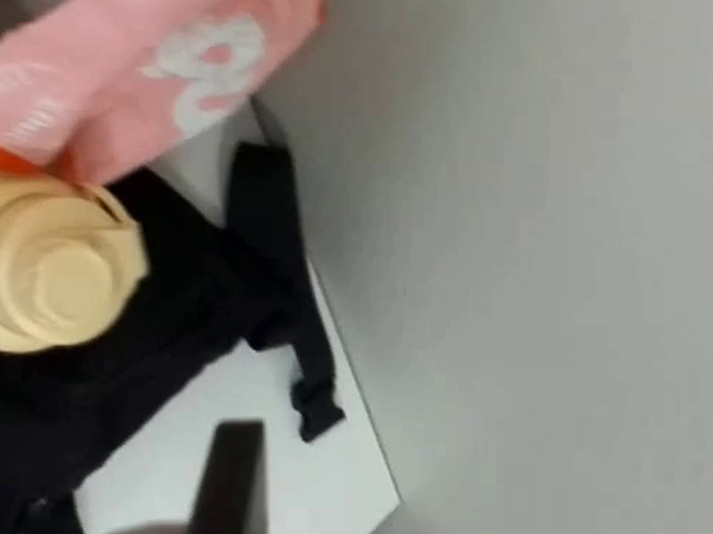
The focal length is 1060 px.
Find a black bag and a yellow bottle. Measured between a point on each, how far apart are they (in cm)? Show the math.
Black bag: at (71, 395), depth ≈ 64.5 cm
Yellow bottle: at (13, 265), depth ≈ 46.8 cm
Gap in the image plane ≈ 7.0 cm
Depth gap = 64.5 − 46.8 = 17.7 cm
Total distance = √(gap in the image plane² + depth gap²) = √(7.0² + 17.7²) = 19.0 cm
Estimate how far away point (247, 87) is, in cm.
58.9
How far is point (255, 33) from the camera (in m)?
0.55
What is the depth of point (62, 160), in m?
0.54
